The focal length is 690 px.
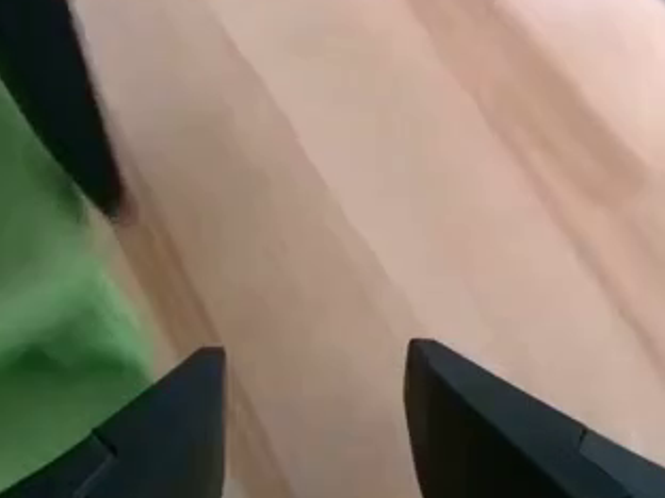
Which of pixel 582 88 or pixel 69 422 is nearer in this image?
pixel 69 422

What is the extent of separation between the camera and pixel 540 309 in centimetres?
14.0

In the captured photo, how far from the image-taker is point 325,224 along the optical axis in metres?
0.145

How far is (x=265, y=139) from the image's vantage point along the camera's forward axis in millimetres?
153

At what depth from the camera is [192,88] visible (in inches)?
6.19

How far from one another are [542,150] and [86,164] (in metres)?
0.098

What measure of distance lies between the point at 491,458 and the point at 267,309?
2.64 inches

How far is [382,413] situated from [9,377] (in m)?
0.068

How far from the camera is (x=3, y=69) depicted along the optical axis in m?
0.093

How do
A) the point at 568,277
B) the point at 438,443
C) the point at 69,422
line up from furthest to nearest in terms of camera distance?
the point at 568,277
the point at 69,422
the point at 438,443

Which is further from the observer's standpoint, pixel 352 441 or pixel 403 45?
pixel 403 45

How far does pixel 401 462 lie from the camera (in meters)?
0.126

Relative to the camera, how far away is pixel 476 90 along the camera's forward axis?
16.1 centimetres

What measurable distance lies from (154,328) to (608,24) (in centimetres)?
12.8

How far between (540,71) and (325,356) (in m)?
0.085

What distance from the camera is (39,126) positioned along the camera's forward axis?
0.099 m

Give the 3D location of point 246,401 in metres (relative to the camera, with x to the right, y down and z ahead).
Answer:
(-0.016, 0.029, 0.129)

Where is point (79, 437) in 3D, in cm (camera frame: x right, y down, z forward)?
(-4.4, 3.3, 11.6)

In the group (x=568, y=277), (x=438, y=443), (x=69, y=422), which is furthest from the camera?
(x=568, y=277)

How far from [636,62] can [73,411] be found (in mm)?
144

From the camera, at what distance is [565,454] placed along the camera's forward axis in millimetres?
70

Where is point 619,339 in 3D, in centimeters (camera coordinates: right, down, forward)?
(5.4, 1.7, 13.8)

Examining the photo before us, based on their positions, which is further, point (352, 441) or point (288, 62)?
point (288, 62)
